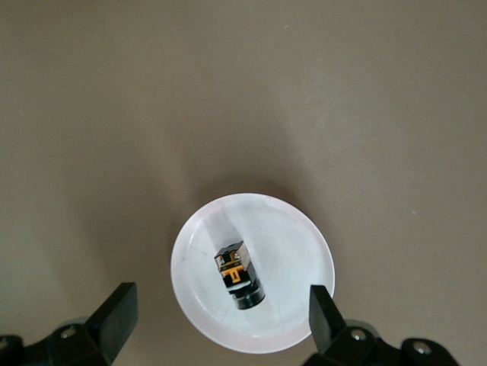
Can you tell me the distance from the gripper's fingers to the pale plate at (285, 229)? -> 16.9 centimeters from the fingertips.
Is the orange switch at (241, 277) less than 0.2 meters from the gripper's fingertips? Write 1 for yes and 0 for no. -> 1
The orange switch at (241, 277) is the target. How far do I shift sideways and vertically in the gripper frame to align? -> It's 0.8 centimeters right and 5.3 centimeters down.
